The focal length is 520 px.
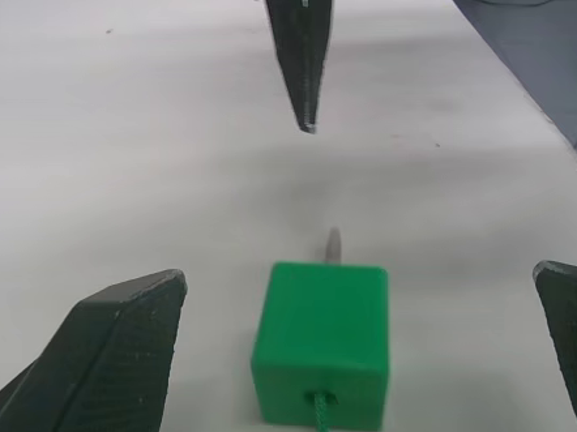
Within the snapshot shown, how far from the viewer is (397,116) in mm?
220

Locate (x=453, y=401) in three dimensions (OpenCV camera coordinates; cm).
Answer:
(4.0, 4.4, 12.0)

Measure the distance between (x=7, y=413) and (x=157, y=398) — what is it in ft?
0.096

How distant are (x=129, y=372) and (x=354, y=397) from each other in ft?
0.179

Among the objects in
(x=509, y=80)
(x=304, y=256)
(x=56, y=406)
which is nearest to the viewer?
(x=56, y=406)

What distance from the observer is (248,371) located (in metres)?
0.130

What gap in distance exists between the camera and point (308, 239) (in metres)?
0.167

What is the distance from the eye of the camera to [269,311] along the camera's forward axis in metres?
0.115

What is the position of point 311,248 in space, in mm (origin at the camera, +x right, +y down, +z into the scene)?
(7, 10, 163)

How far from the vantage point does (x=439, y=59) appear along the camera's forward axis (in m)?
0.259

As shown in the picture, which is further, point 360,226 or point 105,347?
point 360,226

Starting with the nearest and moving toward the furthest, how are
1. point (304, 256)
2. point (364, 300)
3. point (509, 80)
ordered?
point (364, 300), point (304, 256), point (509, 80)

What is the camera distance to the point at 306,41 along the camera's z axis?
0.126 meters

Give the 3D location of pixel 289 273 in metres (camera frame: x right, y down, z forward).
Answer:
(0.000, 0.014, 0.123)

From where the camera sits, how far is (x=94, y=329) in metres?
0.070

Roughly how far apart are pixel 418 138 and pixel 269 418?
13.1 cm

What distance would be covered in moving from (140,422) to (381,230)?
10.9cm

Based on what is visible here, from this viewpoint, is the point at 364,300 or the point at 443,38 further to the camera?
the point at 443,38

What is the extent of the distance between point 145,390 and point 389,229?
10.7 cm

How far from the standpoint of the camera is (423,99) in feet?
0.755

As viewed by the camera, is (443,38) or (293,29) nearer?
(293,29)

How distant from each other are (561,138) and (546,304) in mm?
135

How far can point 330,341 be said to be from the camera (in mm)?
108
